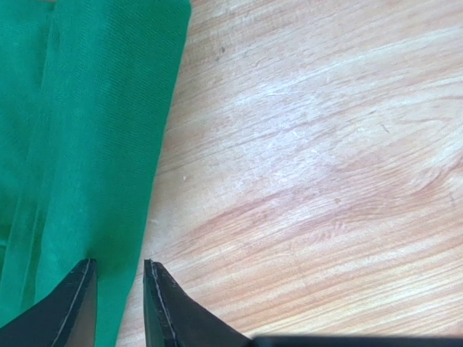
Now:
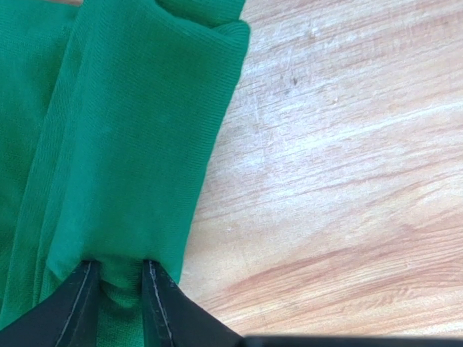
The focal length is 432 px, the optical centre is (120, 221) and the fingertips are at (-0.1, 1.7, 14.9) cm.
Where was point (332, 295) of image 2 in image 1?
[279, 233]
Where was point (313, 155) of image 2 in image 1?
[246, 110]
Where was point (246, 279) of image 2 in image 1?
[204, 224]
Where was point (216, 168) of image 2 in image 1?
[169, 126]
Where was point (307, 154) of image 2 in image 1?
[240, 109]
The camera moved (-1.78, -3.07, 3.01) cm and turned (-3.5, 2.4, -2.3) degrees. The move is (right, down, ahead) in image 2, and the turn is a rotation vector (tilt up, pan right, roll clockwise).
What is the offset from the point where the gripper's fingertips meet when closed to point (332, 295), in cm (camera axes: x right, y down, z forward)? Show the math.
In image 1: (279, 233)
Lens distortion: small
Without the rotation = (279, 233) rotated by (3.5, -2.4, 2.3) degrees = (259, 213)
Shift in y = 213 − 295 = -82 px
Pixels from centre = 213 − 221 = -8 px
Depth = (focal length × move down − pixels from centre × move ahead) / shift = (432 × (-3.07) − (-8) × 3.01) / (-82) = (-1326.24 − (-24.08)) / (-82) = -1302.16 / (-82) = 15.9 cm
Right of the camera = (x − centre x) × depth / focal length = (332 − 120) × 15.9 / 432 = 7.8 cm
Down from the camera = (y − centre y) × depth / focal length = (295 − 221) × 15.9 / 432 = 2.7 cm
From the fingertips = (right, down, depth) − fingertips = (7.8, 2.7, 15.9) − (-0.1, 1.7, 14.9) = (7.9, 1.0, 1.0) cm
Between the fingers? no
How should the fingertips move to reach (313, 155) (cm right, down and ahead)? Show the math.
In image 1: (246, 110)
Lens distortion: small
Without the rotation = (246, 110) rotated by (3.5, -2.4, 2.3) degrees = (233, 88)
Shift in x = 233 − 313 = -80 px
Pixels from centre = 233 − 120 = 113 px
Depth = (focal length × move right − pixels from centre × move ahead) / shift = (432 × (-1.78) − 113 × 3.01) / (-80) = (-768.96 − 340.13) / (-80) = -1109.09 / (-80) = 13.9 cm
Right of the camera = (x − centre x) × depth / focal length = (313 − 120) × 13.9 / 432 = 6.2 cm
Down from the camera = (y − centre y) × depth / focal length = (155 − 221) × 13.9 / 432 = -2.1 cm
From the fingertips = (right, down, depth) − fingertips = (6.2, -2.1, 13.9) − (-0.1, 1.7, 14.9) = (6.3, -3.8, -1.0) cm
Between the fingers? no
